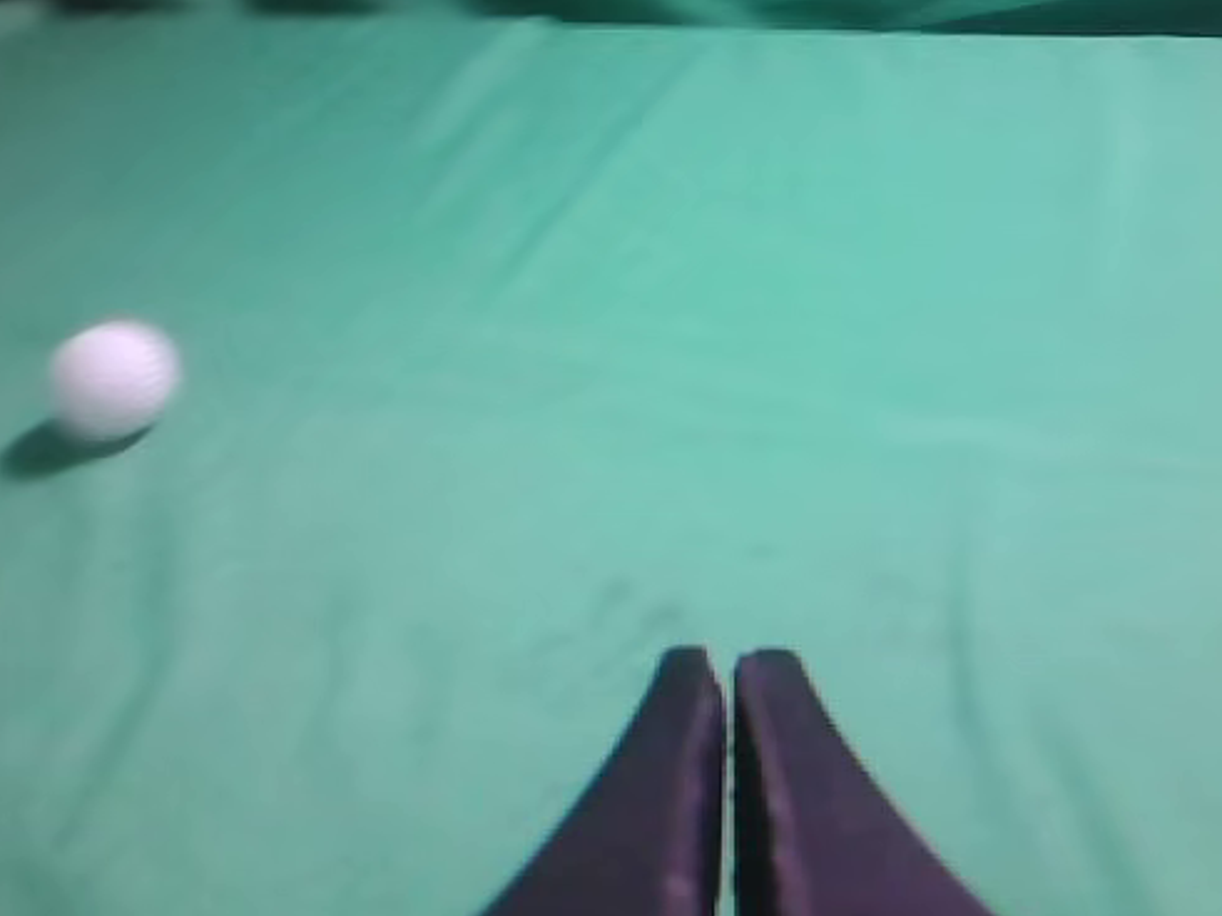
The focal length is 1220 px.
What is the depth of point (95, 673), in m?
0.36
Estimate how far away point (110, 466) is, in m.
0.44
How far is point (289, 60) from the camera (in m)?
0.77
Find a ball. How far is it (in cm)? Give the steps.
Pixel: (115, 369)
Endpoints: (106, 322), (126, 437)
Size in pixels = sqrt((126 - 106)^2 + (437 - 322)^2) = 117 px
True size ≈ 4.2 cm
Distance = focal length * true size / size in pixels = 1220 * 4.2 / 117 = 43.8 cm
